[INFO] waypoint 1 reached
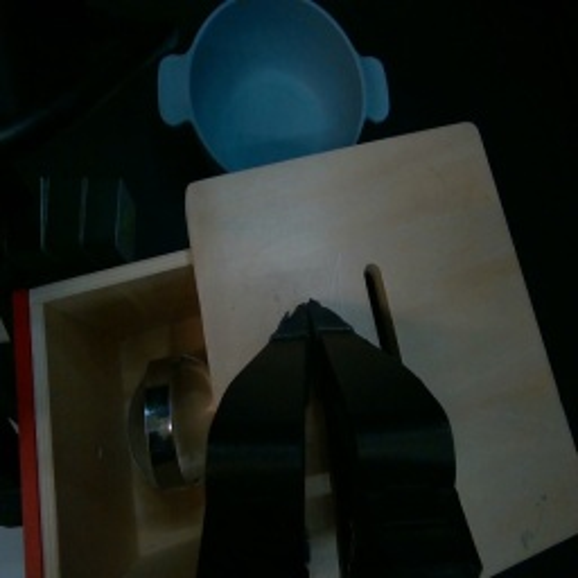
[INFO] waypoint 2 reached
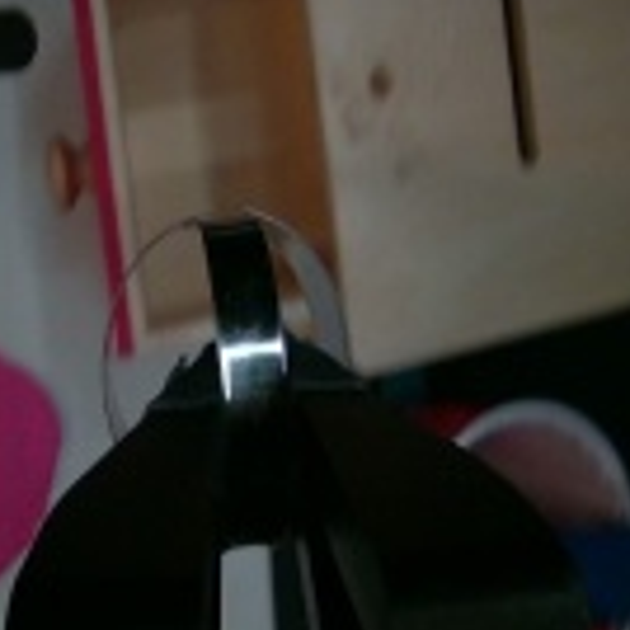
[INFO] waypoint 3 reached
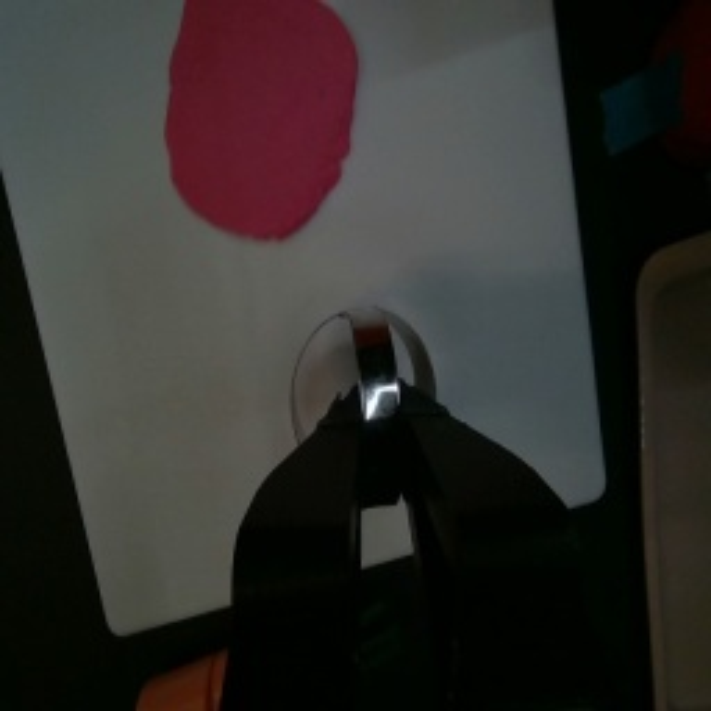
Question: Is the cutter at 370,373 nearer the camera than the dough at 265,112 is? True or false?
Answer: True

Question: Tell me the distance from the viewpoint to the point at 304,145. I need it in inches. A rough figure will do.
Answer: 8 inches

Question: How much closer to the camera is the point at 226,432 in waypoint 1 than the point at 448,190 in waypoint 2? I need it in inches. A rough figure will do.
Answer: 8 inches

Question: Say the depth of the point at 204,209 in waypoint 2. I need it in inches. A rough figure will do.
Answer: 14 inches

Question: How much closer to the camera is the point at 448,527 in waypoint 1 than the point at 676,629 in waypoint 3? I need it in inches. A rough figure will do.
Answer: 7 inches

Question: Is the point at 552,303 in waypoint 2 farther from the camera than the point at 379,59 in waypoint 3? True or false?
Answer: True

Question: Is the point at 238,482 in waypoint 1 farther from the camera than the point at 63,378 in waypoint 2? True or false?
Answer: False

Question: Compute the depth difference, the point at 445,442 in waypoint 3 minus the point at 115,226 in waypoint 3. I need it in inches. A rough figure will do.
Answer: -4 inches

